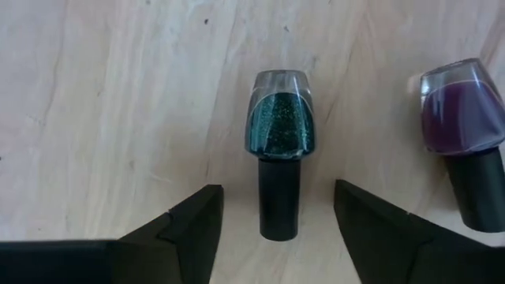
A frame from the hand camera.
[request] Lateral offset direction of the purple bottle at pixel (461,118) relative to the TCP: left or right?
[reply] right
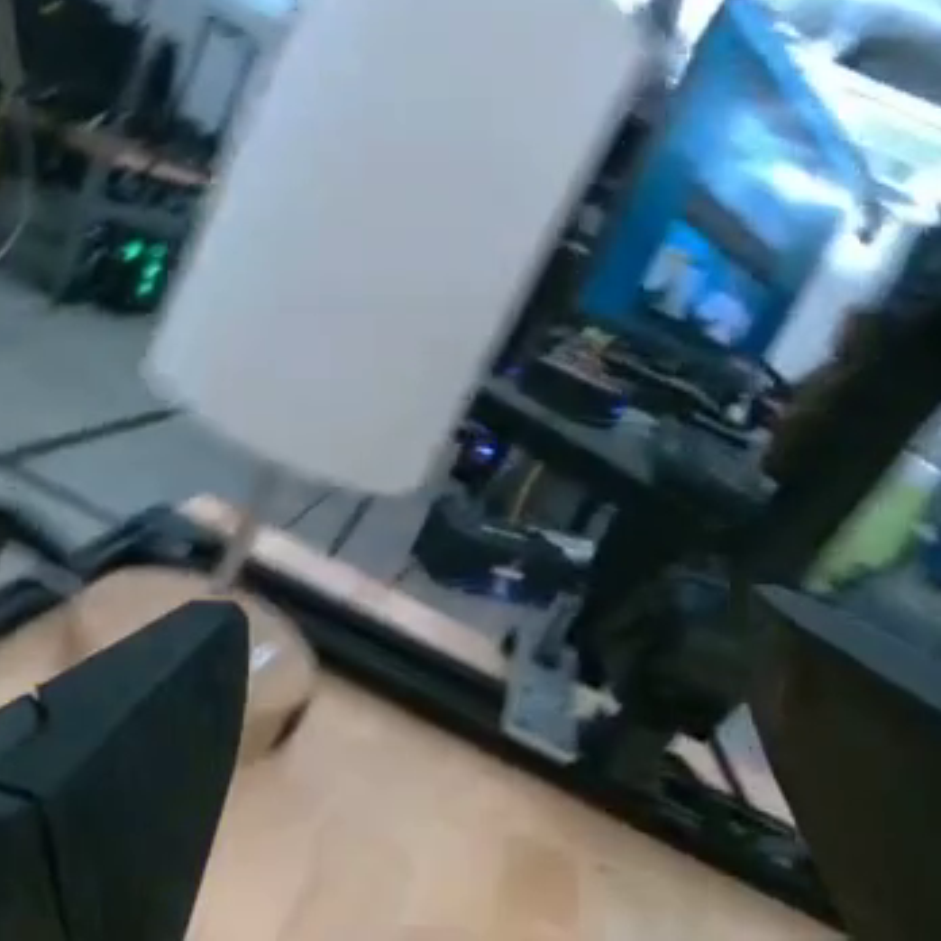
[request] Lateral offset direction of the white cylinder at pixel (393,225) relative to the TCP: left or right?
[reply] left
